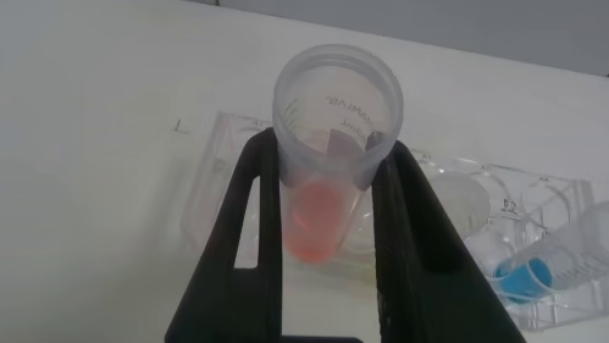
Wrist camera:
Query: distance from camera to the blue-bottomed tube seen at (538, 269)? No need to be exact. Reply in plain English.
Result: Close to 224 mm.
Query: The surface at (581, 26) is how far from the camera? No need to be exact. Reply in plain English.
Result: 356 mm, roughly.
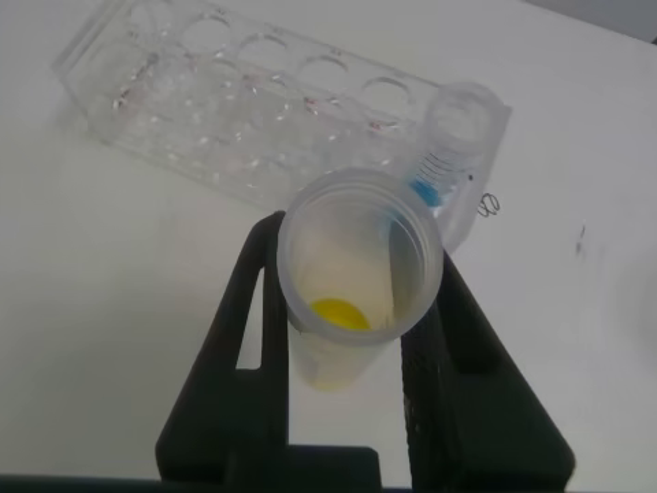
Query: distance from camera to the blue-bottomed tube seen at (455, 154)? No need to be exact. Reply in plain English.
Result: Close to 175 mm.
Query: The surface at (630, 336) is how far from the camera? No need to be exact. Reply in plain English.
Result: 273 mm, roughly.
